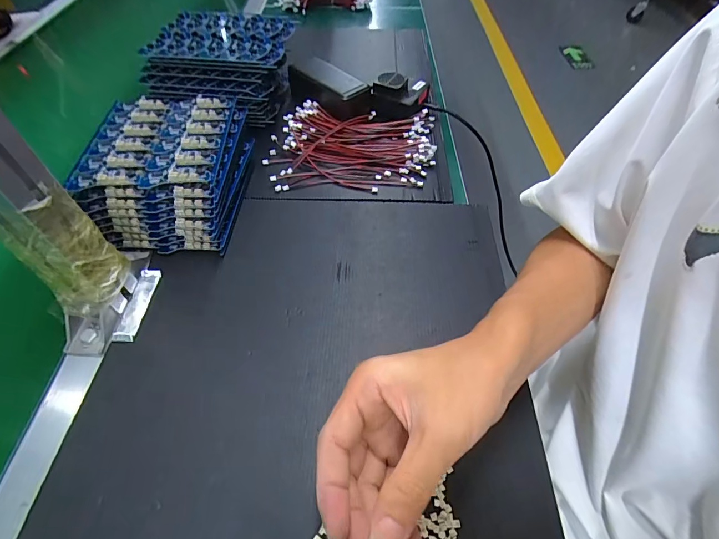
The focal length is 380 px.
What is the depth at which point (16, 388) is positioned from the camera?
0.685 m

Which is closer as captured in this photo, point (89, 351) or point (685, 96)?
point (685, 96)

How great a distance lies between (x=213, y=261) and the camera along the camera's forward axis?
39.6 cm

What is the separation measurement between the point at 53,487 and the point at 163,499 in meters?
0.080

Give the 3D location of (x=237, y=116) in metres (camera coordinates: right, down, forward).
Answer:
(-0.139, -0.175, 0.437)

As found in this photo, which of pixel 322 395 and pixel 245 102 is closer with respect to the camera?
pixel 322 395

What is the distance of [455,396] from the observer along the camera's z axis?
0.196 metres

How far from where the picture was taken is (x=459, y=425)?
189 mm

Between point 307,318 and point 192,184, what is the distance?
0.165 meters

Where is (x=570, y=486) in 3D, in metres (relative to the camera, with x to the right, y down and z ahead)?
(0.200, 0.205, 0.364)

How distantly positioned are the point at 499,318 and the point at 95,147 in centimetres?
41.3

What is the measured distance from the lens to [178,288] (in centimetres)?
37.4

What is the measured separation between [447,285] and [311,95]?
331 mm

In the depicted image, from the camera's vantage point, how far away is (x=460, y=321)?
0.356m

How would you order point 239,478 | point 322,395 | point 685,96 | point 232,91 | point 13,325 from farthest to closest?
point 13,325, point 232,91, point 322,395, point 239,478, point 685,96

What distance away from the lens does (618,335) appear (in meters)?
0.295

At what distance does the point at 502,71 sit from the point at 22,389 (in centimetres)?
227.7

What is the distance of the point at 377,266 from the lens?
39.6 centimetres

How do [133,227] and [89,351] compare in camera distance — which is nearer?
[89,351]

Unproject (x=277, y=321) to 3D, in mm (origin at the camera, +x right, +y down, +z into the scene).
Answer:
(-76, 48, 357)

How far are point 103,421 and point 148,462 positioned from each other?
5.3 centimetres

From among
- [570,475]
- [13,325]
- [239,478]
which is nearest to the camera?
[239,478]

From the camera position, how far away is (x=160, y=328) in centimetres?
34.7
